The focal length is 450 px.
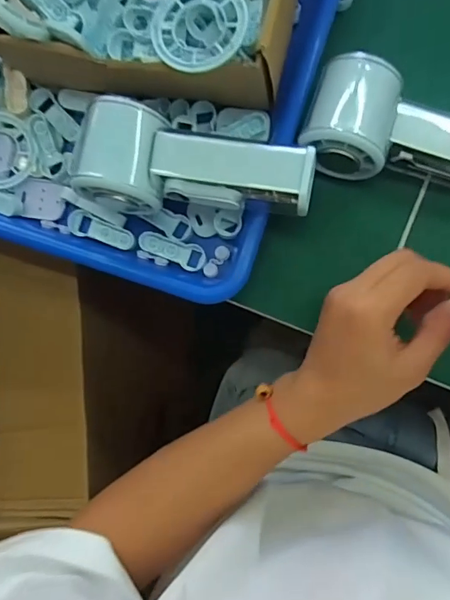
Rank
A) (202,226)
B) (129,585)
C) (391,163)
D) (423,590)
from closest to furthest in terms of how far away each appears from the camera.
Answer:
(423,590) → (129,585) → (391,163) → (202,226)

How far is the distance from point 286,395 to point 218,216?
0.450ft

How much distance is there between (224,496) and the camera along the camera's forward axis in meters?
0.29

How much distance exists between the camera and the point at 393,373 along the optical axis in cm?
24.9

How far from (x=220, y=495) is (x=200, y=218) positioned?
0.642ft

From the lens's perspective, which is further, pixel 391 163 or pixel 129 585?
pixel 391 163

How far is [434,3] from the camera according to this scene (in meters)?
0.33

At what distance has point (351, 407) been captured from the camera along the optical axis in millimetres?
258

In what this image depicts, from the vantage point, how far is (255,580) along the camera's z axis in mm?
236

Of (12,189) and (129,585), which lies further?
(12,189)

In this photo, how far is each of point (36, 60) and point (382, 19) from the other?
0.803 feet

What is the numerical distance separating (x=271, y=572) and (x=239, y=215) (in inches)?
8.99

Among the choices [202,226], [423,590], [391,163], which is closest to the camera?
[423,590]

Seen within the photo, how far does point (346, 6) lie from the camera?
1.113 feet

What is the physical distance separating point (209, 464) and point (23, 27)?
0.967 feet

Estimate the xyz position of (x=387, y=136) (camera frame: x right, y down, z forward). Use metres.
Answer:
(0.104, -0.104, 0.289)

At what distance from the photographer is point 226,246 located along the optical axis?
33.6cm

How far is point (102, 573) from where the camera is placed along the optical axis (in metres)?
0.26

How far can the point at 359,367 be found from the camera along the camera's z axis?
247 mm

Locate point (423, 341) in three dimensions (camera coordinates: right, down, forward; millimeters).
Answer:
(113, 24, 247)

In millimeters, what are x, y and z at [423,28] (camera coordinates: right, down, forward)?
(145, -196, 332)

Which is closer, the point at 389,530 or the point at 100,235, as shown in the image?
the point at 389,530

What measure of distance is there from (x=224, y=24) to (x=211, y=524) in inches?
12.17
